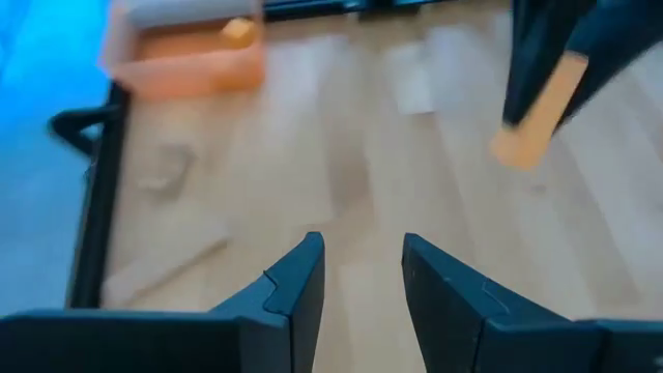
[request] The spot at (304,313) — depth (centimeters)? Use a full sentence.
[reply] The estimated depth of the spot at (304,313) from the camera is 7 centimeters.
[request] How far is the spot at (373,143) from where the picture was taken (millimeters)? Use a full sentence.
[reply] The distance from the camera to the spot at (373,143) is 407 millimeters.
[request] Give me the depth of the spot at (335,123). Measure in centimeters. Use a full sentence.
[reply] The spot at (335,123) appears at a camera distance of 42 centimeters.
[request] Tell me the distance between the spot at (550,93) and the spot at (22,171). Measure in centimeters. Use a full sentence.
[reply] As the crow flies, the spot at (550,93) to the spot at (22,171) is 200 centimeters.
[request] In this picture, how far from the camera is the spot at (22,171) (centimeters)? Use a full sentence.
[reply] The spot at (22,171) is at a depth of 148 centimeters.
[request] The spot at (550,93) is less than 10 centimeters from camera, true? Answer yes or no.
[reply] No.
